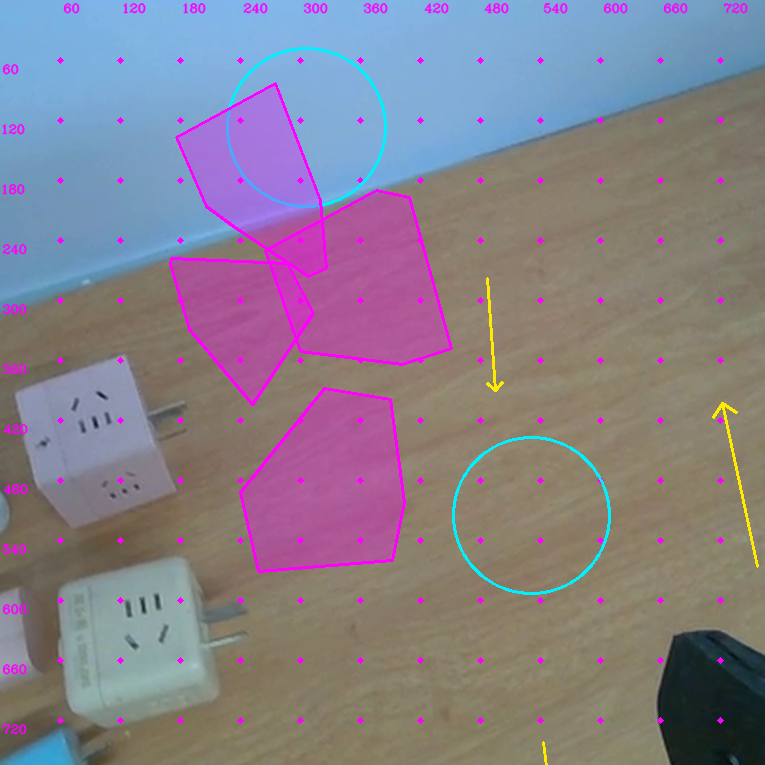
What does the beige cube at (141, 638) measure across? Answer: 60 mm.
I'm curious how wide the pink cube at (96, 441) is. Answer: 60 mm.
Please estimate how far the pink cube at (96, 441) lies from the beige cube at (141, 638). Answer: 99 mm.
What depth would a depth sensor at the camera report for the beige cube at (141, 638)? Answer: 306 mm.
